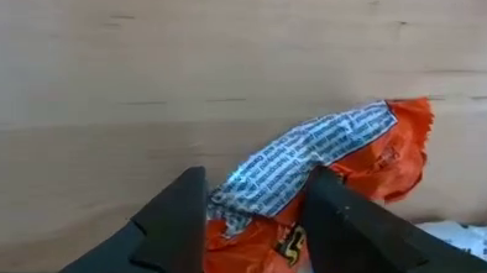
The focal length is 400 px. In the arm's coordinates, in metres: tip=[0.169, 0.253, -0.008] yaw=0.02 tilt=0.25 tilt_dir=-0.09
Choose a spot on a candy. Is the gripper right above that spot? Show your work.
Candy: pixel (362, 166)
Where the gripper would land: (263, 192)
Error right in the image: about 0.021 m
Error up in the image: about 0.012 m
Image right, in the arm's axes = (cos(yaw), sin(yaw)) = (cos(0.02), sin(0.02)) = (1.000, 0.020)
Image up, in the arm's axes = (-sin(yaw), cos(yaw)) = (-0.020, 1.000)
Move = error right * image right + error up * image up = 0.021 * (1.000, 0.020) + 0.012 * (-0.020, 1.000) = (0.021, 0.012) m
Target = tip + move = (0.169, 0.253) + (0.021, 0.012) = (0.190, 0.265) m
Length of the move = sqrt(0.021^2 + 0.012^2) = 0.024 m
Lined up (within 0.02 m)? 0.024 >= 0.02, so no
